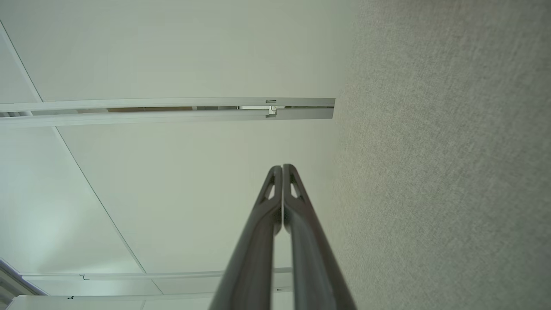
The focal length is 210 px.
Question: Give me the depth of the spot at pixel (481,236). Report lengths in centimeters.
Answer: 13.0 centimeters

Question: Need depth of the spot at pixel (446,126) from the camera. Report lengths in centimeters.
Answer: 15.3 centimeters

Question: Could you estimate how far the spot at pixel (511,109) is from the camera? Report lengths in centimeters.
Answer: 11.1 centimeters

Question: Which has the lower depth value, the spot at pixel (404,106) or the spot at pixel (98,295)?
Answer: the spot at pixel (404,106)

